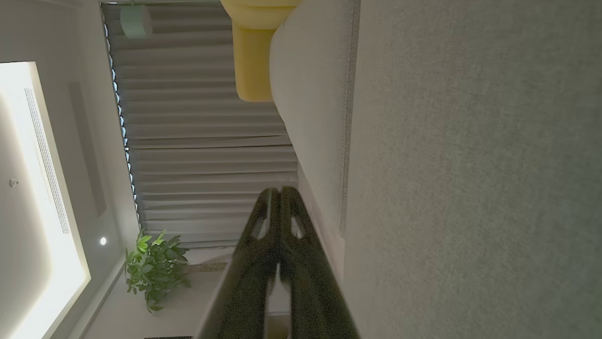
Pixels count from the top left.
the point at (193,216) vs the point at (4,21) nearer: The point at (4,21)
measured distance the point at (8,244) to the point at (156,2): 260 centimetres
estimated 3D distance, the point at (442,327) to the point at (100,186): 412 centimetres
